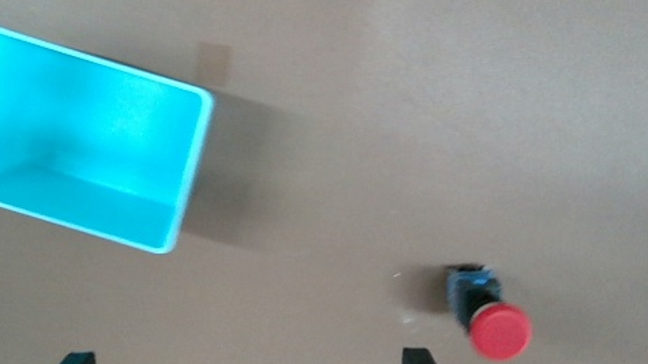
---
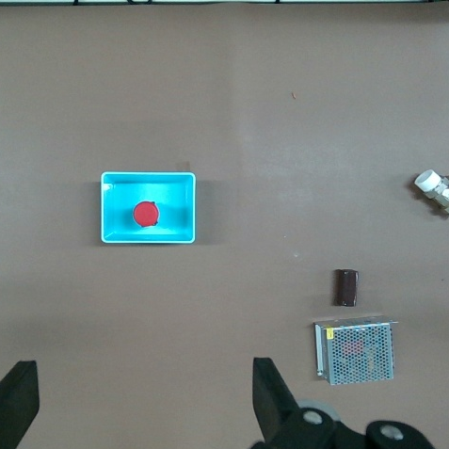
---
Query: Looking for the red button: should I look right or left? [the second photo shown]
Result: left
